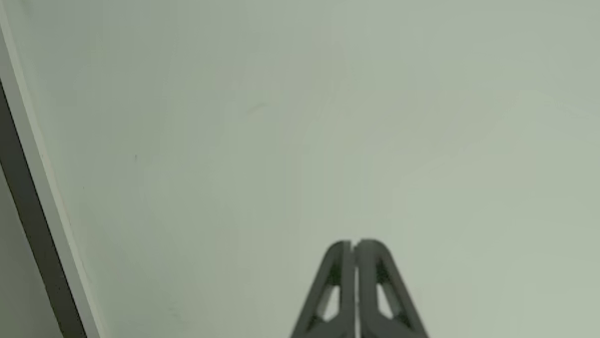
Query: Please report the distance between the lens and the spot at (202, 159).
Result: 0.696 m
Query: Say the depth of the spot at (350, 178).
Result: 0.682 m
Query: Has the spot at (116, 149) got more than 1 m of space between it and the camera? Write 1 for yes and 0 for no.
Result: 0
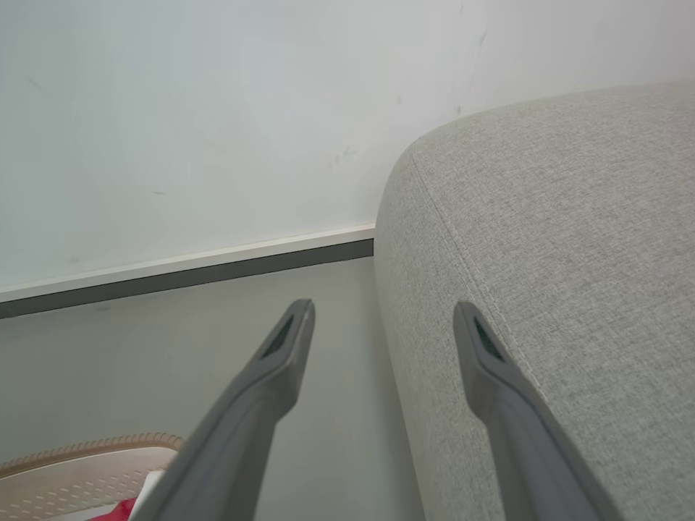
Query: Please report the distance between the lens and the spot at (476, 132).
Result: 0.274 m
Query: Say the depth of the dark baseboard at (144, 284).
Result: 0.698 m
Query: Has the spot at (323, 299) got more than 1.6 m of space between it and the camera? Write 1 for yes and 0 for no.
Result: 0
